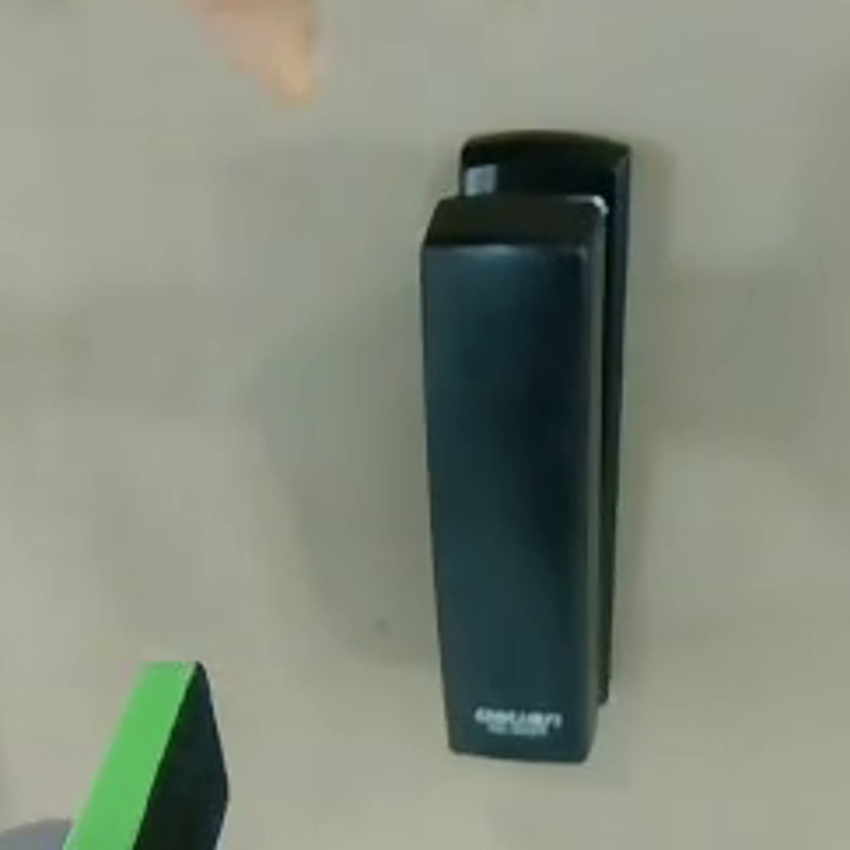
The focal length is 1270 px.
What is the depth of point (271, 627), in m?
0.277
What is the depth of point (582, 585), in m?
0.221
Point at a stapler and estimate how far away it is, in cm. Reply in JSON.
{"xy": [522, 473], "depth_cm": 21.0}
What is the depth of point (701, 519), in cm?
25.9
